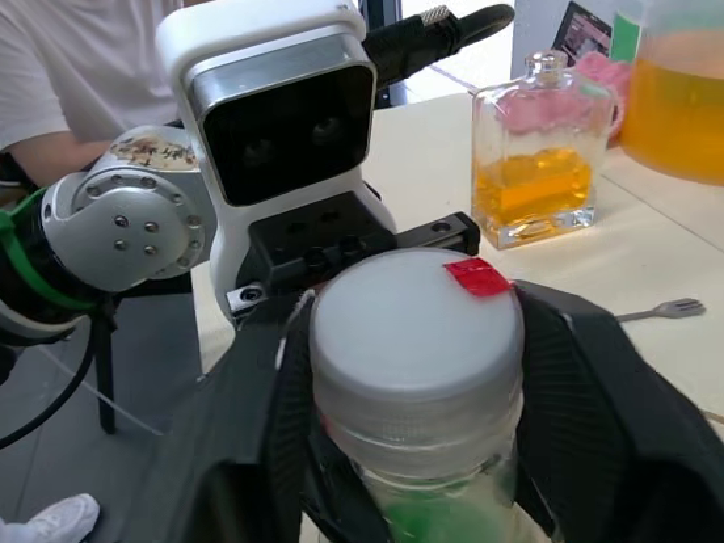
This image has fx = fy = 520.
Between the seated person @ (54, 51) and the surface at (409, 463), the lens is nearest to the surface at (409, 463).
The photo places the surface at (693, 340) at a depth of 32.6 cm.
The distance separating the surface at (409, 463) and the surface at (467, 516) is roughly 2.4 cm.
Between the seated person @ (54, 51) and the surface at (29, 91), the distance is 8.4 cm.
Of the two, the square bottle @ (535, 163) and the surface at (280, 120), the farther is the square bottle @ (535, 163).
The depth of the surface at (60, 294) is 22.8 cm.
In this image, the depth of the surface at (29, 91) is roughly 77.6 cm.
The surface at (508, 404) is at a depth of 8.3 cm.
